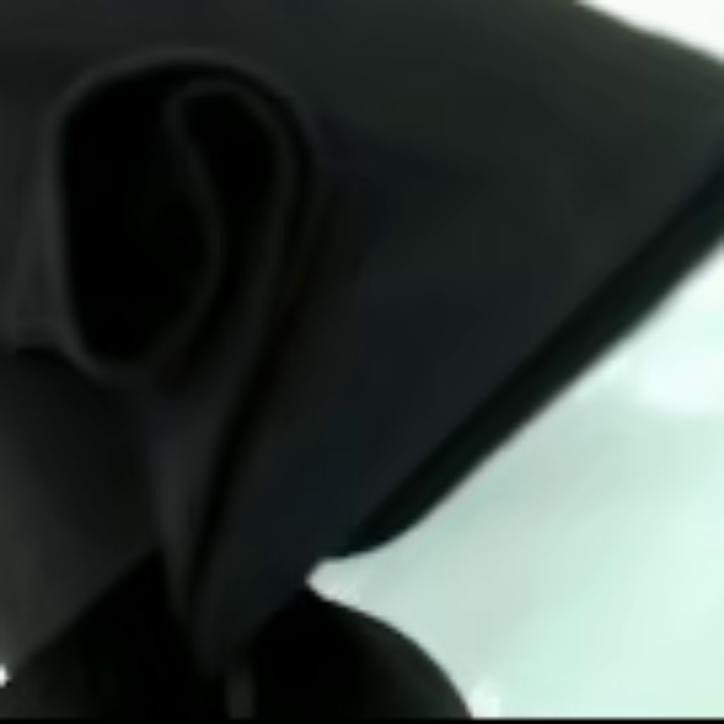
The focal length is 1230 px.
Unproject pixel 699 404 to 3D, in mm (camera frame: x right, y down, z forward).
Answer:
(72, 9, 279)

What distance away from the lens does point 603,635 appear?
0.309 metres

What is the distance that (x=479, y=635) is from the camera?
322 mm

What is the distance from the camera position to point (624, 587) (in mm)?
303

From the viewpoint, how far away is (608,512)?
0.974ft

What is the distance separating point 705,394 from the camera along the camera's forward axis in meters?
0.278

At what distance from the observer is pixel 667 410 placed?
0.926ft

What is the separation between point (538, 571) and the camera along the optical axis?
0.309 meters

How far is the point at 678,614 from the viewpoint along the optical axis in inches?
11.81

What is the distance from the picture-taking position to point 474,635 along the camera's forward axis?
0.323 meters
